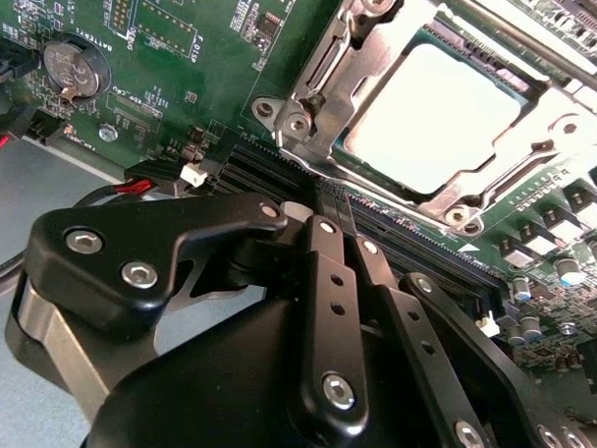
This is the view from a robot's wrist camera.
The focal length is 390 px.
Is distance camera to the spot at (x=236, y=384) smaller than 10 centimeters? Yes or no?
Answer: Yes
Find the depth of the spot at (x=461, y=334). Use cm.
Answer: Approximately 10.2 centimeters
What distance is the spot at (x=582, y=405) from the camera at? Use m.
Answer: Approximately 0.197 meters
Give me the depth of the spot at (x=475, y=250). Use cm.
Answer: Approximately 16.6 centimeters
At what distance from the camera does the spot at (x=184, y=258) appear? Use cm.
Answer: Approximately 9.0 centimeters
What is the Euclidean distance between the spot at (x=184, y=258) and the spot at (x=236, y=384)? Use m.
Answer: Approximately 0.036 meters
